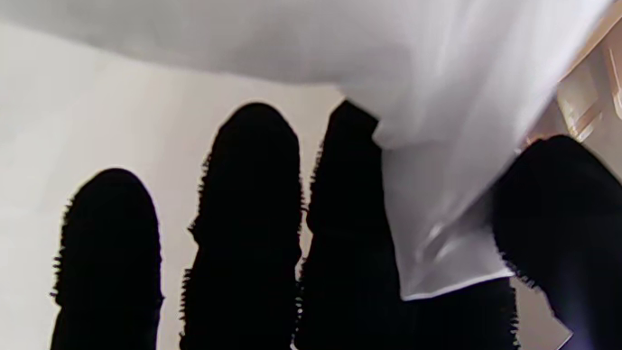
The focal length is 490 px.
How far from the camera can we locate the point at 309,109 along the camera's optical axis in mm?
655

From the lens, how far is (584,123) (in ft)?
2.568

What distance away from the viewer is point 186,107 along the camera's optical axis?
0.602 meters

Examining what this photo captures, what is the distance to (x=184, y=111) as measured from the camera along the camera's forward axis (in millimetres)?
602

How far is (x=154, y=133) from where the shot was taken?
595 mm

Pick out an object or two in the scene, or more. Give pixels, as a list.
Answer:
- sheet (426, 37)

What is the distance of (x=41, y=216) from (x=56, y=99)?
132 mm

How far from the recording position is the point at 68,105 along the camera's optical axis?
0.554 metres

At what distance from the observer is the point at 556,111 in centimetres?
75.1

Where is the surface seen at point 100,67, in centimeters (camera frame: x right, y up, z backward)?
(-22.5, 11.4, -55.7)

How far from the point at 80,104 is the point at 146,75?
3.01 inches

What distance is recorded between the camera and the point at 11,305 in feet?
1.878

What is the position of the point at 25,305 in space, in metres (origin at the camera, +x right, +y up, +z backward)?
(-0.331, -0.153, -0.579)

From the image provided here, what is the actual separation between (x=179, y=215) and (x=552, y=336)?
70.4 centimetres

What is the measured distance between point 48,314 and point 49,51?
301 mm
